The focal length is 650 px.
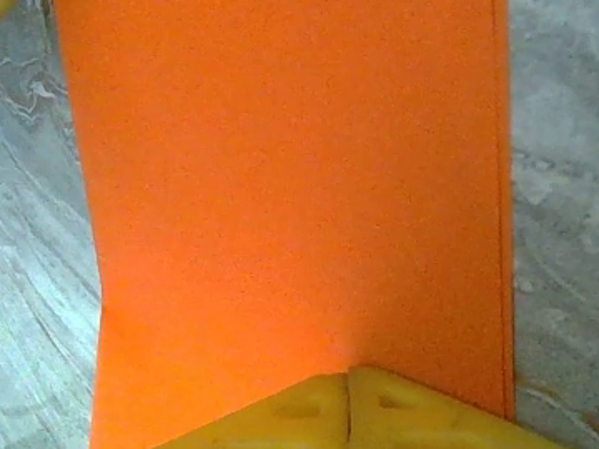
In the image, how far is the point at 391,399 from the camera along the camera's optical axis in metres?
0.083

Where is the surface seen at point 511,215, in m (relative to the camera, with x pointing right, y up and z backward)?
(0.022, 0.001, -0.067)

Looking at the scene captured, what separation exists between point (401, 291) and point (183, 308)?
5.5 centimetres

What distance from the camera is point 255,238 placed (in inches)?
3.97

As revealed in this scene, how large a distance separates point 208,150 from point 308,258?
0.080 ft

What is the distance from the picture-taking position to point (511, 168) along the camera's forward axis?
6.5 cm

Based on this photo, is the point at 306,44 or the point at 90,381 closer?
the point at 306,44

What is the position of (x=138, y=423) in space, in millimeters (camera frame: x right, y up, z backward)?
(-37, -45, -157)

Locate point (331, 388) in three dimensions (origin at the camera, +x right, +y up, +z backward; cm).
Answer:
(0.4, -2.1, -8.7)

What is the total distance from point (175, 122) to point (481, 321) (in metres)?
0.059

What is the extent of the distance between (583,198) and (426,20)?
0.024 metres

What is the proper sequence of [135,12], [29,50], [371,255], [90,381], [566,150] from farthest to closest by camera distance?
[90,381] > [29,50] > [135,12] > [371,255] > [566,150]

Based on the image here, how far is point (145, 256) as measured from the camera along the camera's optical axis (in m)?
0.130

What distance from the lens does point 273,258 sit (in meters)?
0.099

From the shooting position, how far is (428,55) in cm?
6.7

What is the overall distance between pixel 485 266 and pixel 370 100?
0.075ft

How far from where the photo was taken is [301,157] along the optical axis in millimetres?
87

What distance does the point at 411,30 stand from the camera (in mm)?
67

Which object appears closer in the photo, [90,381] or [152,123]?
[152,123]

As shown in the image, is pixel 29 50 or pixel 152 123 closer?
pixel 152 123

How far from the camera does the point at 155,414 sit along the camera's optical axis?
5.87 inches

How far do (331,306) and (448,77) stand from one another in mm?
39

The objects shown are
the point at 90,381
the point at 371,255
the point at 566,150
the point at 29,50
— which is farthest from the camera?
the point at 90,381
